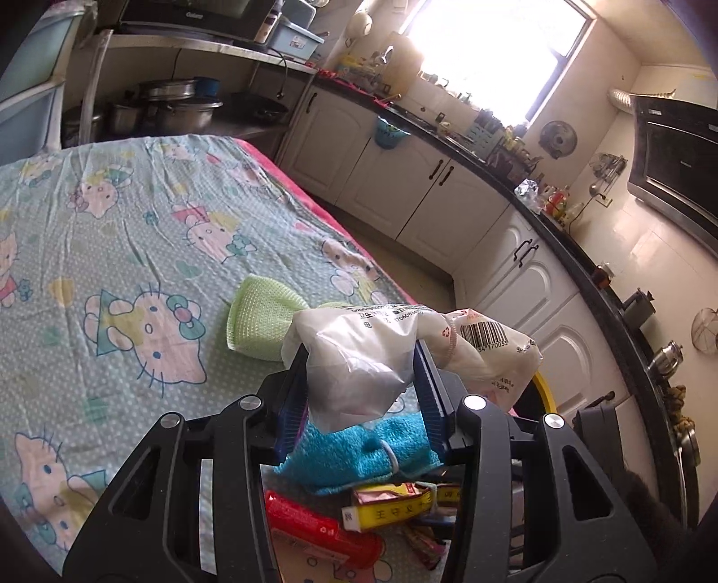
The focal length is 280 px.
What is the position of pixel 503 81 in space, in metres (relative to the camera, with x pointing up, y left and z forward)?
(1.465, -1.040, 1.370)

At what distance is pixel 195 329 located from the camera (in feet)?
0.685

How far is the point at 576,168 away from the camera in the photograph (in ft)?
4.799

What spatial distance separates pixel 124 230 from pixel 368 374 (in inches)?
12.18

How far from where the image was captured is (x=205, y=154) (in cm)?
40.3

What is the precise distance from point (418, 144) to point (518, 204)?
0.595m

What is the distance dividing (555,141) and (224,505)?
7.464 ft

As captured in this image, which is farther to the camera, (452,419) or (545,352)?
(545,352)

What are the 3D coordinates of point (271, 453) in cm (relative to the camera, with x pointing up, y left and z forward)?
(-4.6, 2.4, 6.3)

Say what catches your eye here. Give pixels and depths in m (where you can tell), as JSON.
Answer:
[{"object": "barcode", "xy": [484, 334], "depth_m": 0.146}, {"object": "cartoon-cat tablecloth", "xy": [112, 224]}]

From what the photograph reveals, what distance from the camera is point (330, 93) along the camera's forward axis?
1.185 meters

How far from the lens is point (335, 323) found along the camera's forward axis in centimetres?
11.1

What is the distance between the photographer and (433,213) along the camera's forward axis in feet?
4.794

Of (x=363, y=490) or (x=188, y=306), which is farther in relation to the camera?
(x=188, y=306)

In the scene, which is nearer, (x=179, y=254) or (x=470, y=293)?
(x=179, y=254)

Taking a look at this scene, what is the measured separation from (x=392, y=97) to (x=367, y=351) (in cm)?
181.9

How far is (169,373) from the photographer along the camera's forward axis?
6.69 inches

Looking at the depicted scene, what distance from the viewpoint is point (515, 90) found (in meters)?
1.383
